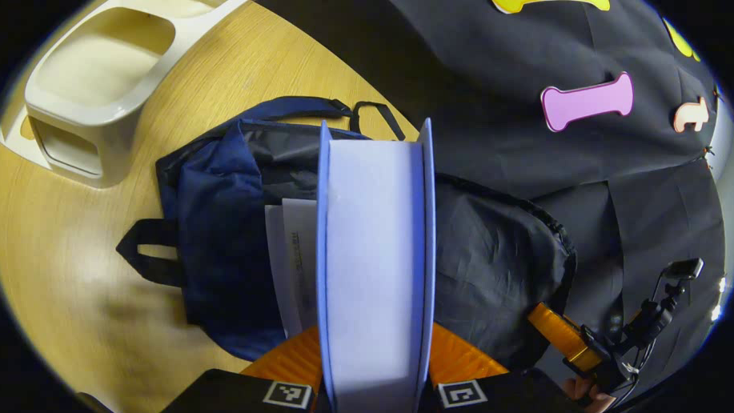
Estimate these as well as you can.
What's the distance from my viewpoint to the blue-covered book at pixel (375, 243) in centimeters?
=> 9.2 cm
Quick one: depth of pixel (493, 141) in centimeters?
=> 51.8 cm
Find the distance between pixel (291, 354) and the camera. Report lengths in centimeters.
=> 9.2 cm
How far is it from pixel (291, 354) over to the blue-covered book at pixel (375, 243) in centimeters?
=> 7.0 cm
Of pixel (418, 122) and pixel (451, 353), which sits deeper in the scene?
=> Pixel (418, 122)
